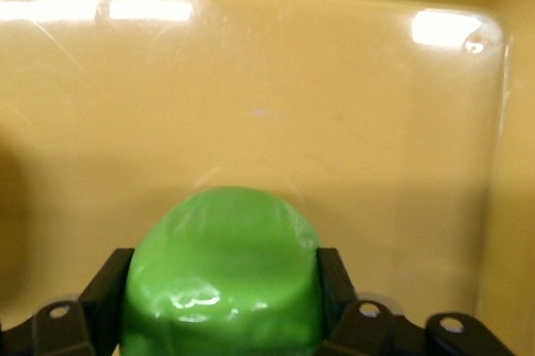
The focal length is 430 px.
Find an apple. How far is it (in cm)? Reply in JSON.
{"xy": [220, 286], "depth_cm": 12.0}
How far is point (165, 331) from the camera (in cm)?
11.8
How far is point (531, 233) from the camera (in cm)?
16.6
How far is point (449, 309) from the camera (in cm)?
18.8
